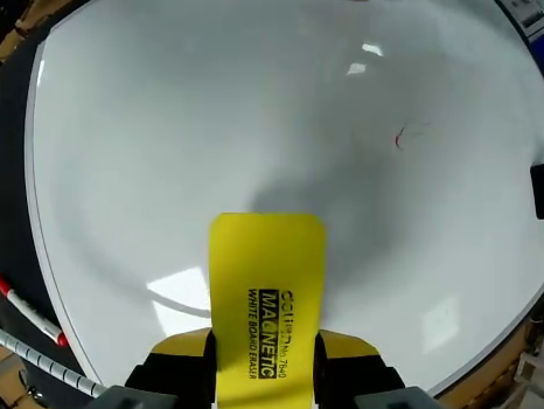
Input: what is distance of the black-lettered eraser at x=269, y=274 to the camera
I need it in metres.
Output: 0.091 metres or so.
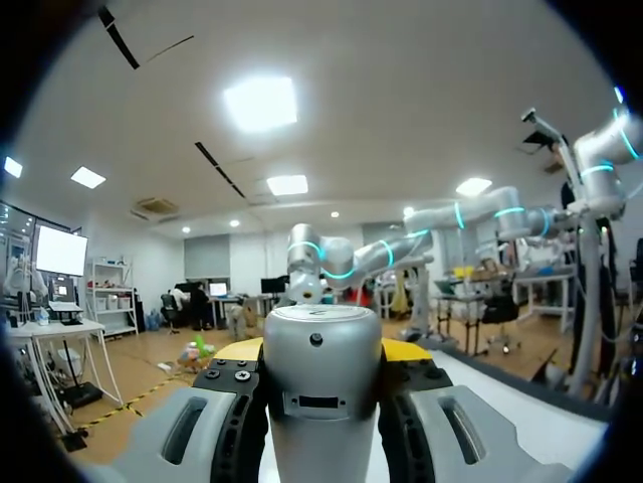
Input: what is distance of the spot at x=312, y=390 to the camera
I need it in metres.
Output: 0.067 metres or so.
